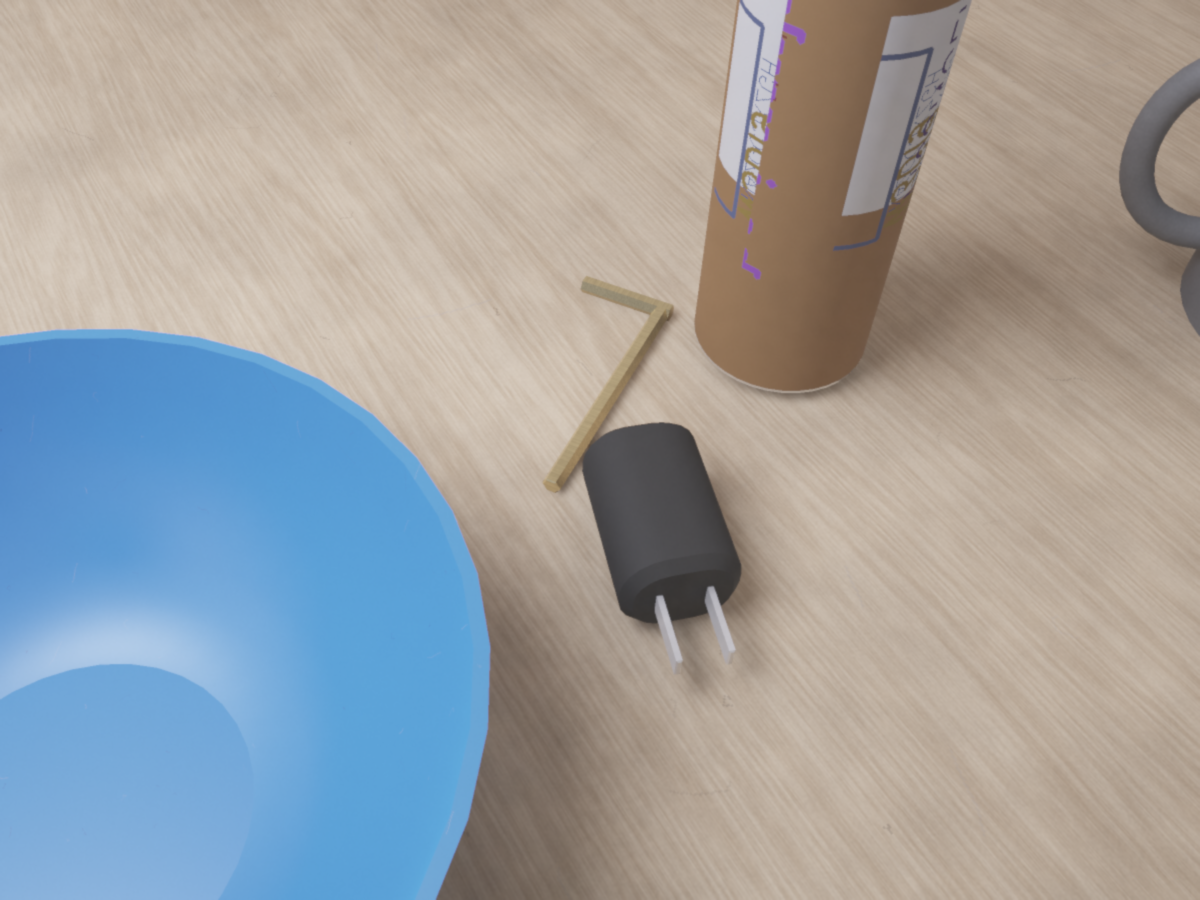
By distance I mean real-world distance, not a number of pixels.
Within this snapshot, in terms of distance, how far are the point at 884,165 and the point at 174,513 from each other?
191 millimetres

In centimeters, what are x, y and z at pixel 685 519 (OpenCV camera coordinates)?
(2.1, 1.7, 25.9)

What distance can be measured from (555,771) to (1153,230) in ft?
0.831

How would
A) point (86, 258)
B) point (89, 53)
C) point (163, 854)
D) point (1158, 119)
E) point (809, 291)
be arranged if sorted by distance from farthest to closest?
point (89, 53) → point (86, 258) → point (1158, 119) → point (809, 291) → point (163, 854)

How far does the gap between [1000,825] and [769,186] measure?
159 mm

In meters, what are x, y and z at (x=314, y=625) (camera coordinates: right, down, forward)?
(-0.066, 0.041, 0.249)

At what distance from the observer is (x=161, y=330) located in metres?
0.333

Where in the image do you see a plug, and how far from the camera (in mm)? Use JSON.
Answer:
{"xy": [662, 529], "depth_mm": 257}

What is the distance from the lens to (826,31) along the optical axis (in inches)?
9.18

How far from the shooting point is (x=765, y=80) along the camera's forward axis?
0.821 ft

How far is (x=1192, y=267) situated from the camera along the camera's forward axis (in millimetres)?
353

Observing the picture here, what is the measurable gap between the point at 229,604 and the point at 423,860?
0.100 meters

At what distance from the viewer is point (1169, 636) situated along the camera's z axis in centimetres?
27.4

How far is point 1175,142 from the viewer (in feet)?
1.361

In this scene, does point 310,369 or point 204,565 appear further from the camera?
point 310,369

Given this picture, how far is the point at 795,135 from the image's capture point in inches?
10.01

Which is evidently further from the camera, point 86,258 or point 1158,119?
point 86,258

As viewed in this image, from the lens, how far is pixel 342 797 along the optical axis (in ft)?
0.744
